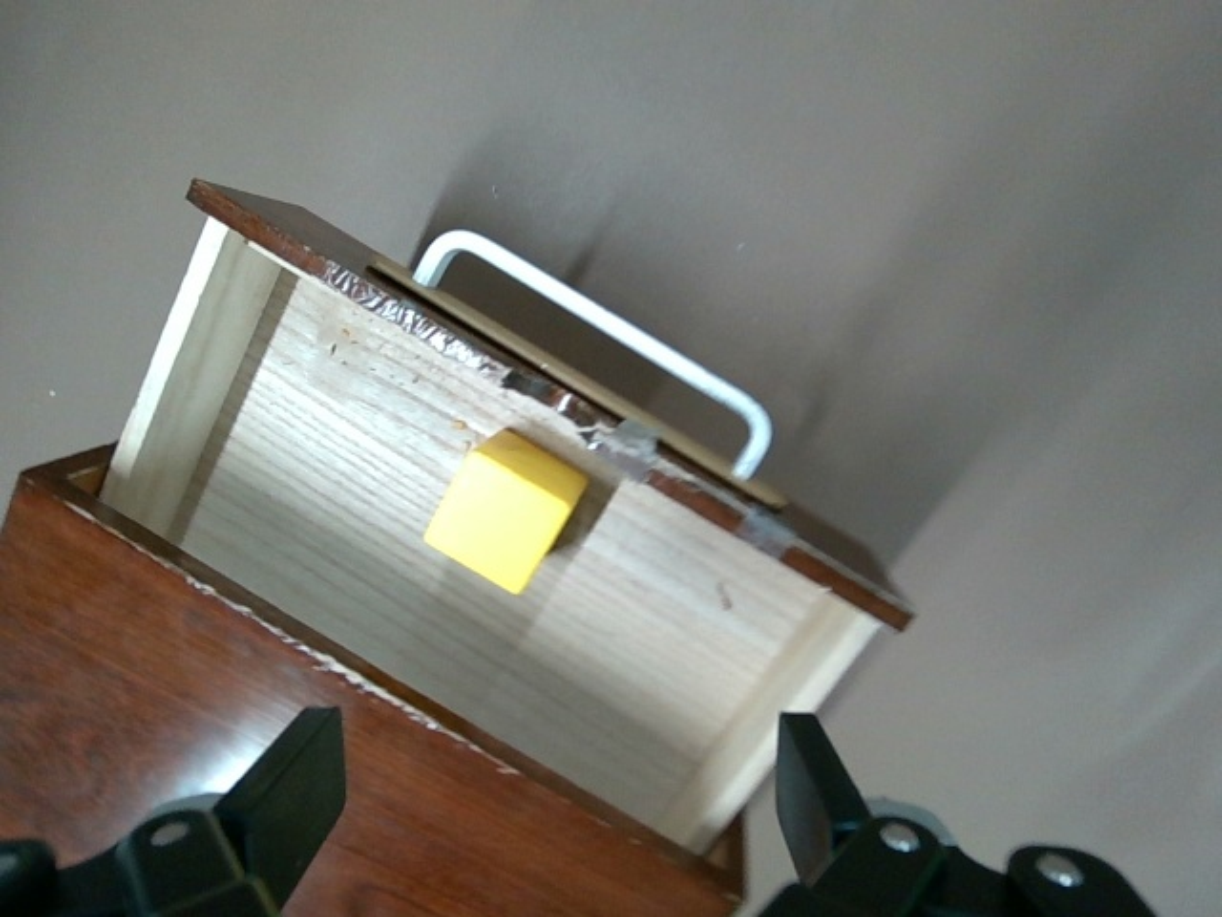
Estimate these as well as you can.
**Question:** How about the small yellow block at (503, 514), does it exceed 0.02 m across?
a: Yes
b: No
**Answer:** a

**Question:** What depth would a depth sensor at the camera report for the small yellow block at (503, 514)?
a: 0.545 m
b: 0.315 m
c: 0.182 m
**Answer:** b

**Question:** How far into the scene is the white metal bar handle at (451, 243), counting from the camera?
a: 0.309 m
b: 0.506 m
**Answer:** a

